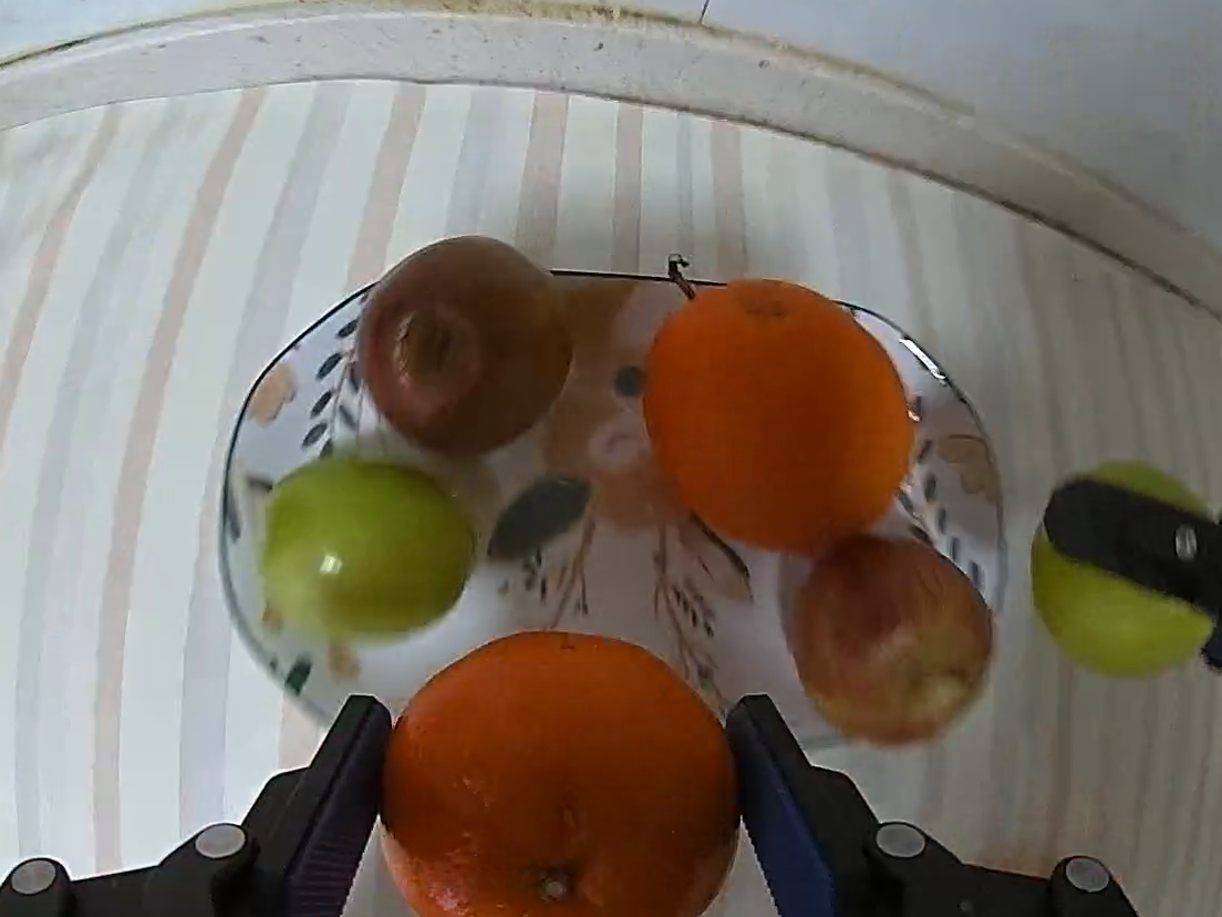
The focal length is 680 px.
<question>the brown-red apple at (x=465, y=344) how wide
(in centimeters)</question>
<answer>About 6.0 centimeters across.</answer>
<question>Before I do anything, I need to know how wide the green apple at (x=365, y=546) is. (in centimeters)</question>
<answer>I'd estimate 5.7 centimeters.</answer>
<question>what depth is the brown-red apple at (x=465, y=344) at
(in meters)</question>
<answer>Somewhere near 0.170 meters.</answer>
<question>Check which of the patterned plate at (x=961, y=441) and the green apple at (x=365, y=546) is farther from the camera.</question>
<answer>The patterned plate is further away.</answer>
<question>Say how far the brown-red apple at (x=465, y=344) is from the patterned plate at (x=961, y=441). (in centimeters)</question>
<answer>About 19.1 centimeters, straight-line.</answer>
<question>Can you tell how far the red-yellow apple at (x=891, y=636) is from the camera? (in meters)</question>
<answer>Looks like 0.164 meters.</answer>
